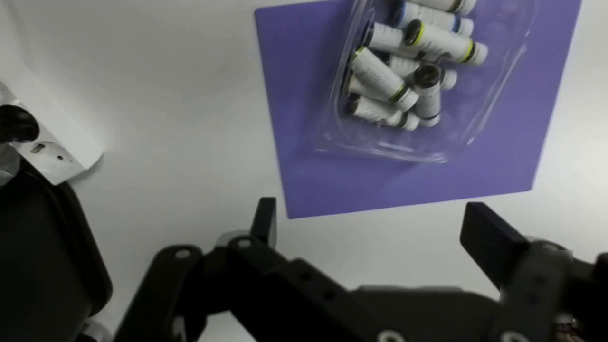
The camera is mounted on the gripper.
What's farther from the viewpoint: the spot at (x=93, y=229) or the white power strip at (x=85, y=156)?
The spot at (x=93, y=229)
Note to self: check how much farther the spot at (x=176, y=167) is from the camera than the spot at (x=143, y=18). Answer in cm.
Approx. 8.4 centimetres
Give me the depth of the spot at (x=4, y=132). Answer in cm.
Approx. 33.0 centimetres
